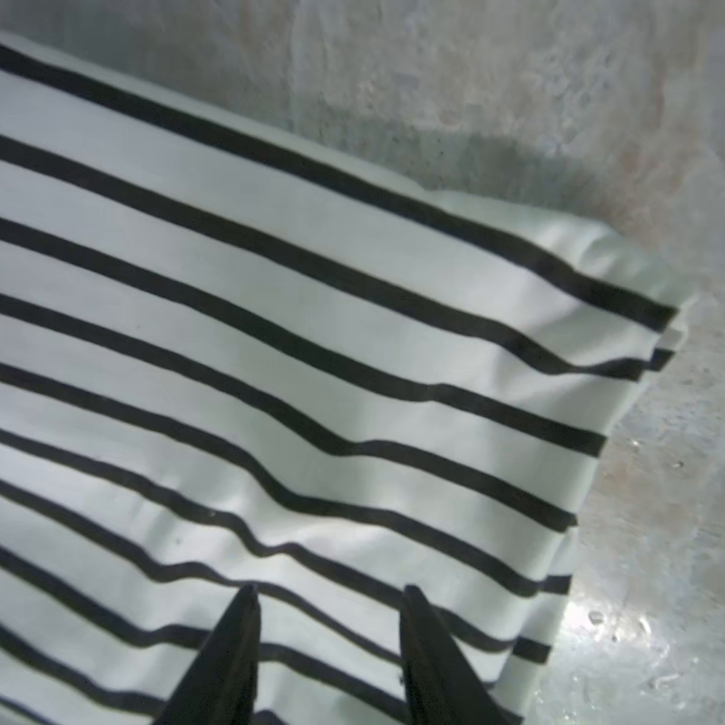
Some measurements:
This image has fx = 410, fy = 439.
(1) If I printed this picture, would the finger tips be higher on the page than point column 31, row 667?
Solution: yes
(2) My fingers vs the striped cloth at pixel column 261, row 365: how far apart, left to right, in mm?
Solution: left: 18
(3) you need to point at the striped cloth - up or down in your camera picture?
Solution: up
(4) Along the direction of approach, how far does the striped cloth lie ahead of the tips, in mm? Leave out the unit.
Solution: 43
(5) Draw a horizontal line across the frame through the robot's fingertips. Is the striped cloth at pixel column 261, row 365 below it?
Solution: no
